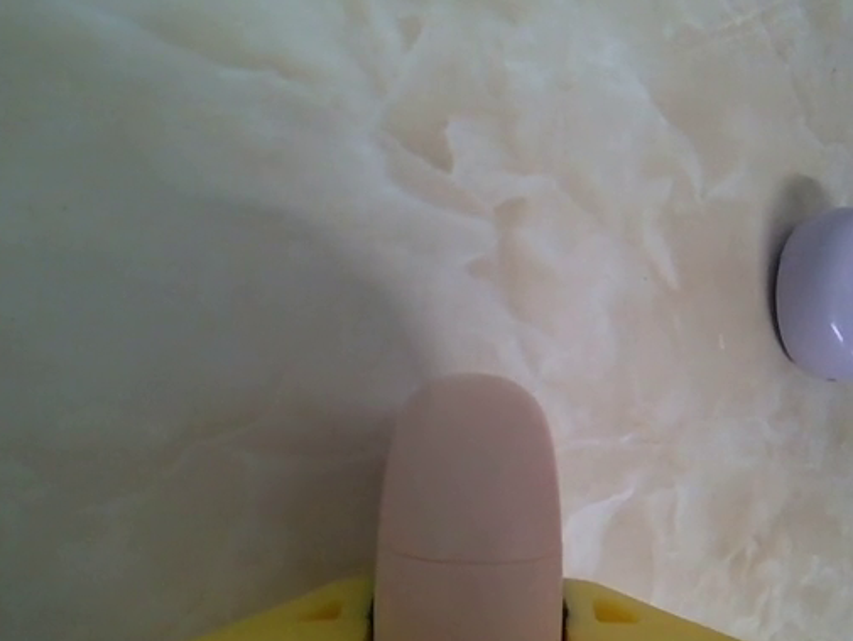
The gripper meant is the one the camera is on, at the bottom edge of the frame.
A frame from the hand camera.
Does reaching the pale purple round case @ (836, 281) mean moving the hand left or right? right
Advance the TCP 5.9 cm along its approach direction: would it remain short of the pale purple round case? yes
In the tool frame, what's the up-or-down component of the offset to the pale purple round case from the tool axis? 1.7 cm up
